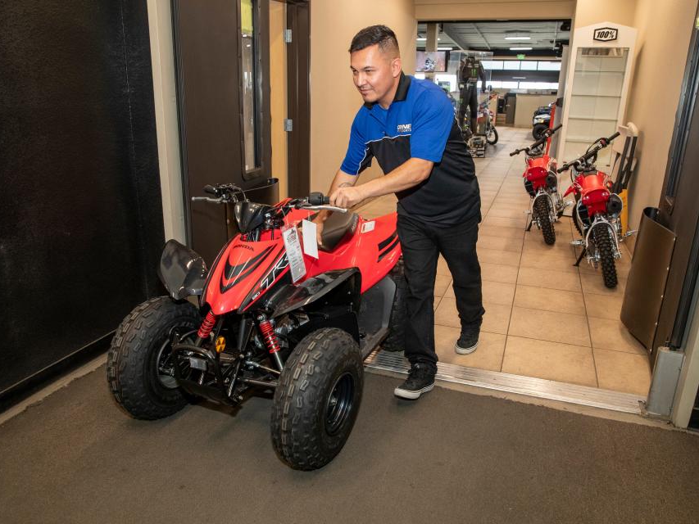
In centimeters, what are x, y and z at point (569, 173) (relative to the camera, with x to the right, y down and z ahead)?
(292, -117, 736)

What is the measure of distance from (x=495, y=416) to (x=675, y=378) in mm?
806

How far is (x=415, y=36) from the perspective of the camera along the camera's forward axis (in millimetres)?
9883

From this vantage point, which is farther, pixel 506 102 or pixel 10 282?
pixel 506 102

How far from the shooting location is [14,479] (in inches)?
80.9

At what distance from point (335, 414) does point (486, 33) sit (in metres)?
19.3

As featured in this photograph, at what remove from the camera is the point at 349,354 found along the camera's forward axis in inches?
83.3

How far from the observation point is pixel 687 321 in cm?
240

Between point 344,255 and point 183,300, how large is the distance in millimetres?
793

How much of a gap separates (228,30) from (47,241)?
1805 mm

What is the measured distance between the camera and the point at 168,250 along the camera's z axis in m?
2.43

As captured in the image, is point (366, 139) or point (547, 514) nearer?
point (547, 514)

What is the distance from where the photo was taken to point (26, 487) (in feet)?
6.62

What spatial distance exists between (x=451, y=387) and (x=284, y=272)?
113cm

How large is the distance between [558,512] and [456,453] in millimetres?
448

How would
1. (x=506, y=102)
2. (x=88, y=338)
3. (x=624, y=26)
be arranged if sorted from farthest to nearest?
1. (x=506, y=102)
2. (x=624, y=26)
3. (x=88, y=338)

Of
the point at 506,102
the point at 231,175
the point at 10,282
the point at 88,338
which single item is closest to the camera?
the point at 10,282

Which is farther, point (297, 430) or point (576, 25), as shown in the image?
point (576, 25)

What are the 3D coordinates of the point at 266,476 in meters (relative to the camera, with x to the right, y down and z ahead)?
(-0.32, 0.83, 2.12)

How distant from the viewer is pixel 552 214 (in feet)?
18.1

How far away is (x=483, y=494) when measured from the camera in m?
2.03

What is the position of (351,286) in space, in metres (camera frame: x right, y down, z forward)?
(0.01, 0.11, 2.48)

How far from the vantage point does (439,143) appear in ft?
7.41
